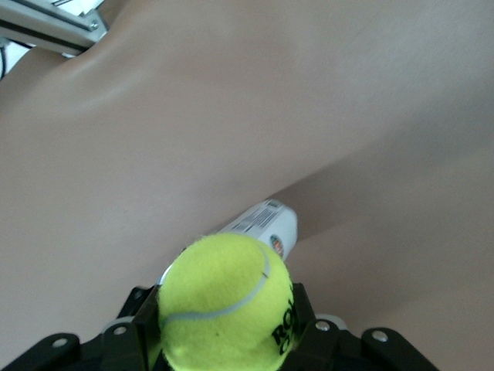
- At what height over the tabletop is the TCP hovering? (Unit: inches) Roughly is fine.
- 10 inches
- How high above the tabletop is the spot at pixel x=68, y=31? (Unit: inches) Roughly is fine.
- 2 inches
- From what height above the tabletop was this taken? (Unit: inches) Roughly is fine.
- 16 inches
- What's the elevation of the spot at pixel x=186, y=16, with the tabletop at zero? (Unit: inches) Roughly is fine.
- 0 inches
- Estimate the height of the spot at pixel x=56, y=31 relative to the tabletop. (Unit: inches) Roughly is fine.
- 2 inches
